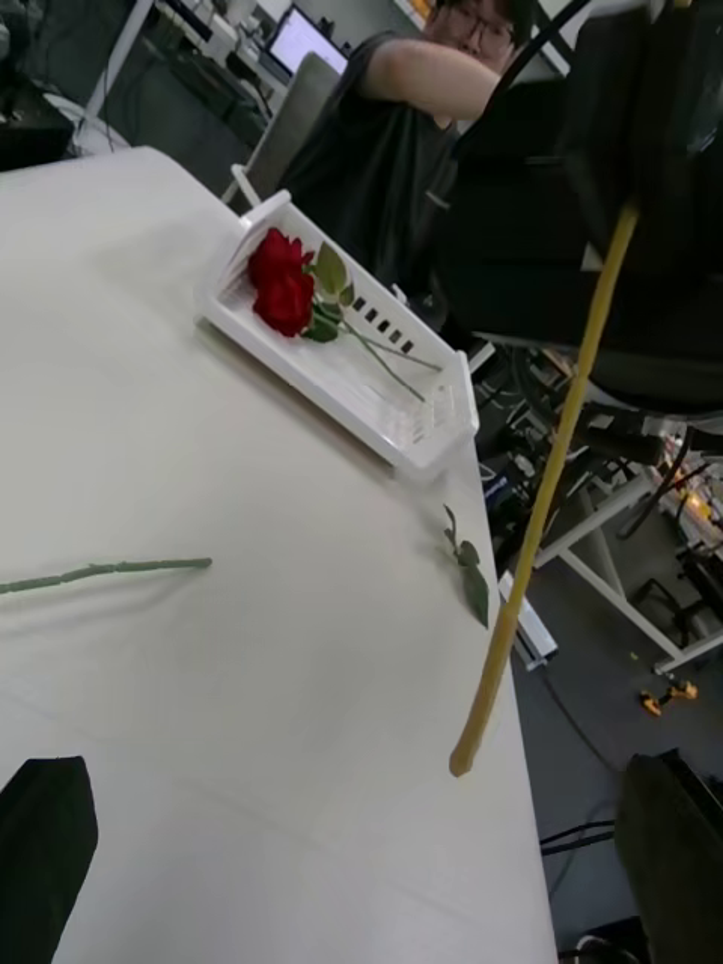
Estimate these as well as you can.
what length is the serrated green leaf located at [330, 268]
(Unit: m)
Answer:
~0.063 metres.
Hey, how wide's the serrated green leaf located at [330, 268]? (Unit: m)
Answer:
~0.044 metres.
